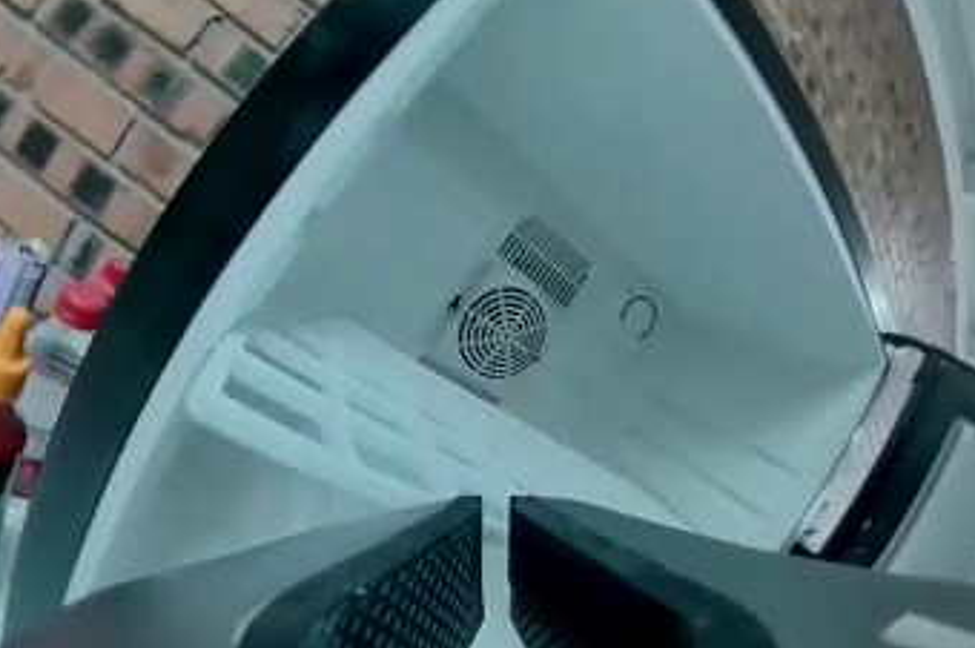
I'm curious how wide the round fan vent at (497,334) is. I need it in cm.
7.7 cm
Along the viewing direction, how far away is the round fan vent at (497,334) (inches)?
14.0 in
